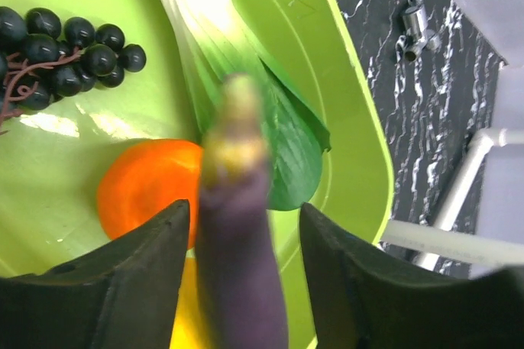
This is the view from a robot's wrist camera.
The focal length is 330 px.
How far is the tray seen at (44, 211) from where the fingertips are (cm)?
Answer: 14.3 centimeters
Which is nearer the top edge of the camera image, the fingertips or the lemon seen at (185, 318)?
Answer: The fingertips
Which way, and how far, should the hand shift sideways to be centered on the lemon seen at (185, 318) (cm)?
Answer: Left by 3.7 centimeters
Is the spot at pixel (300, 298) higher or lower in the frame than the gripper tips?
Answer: Lower
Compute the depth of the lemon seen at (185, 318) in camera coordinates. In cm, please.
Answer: 20.8 centimeters
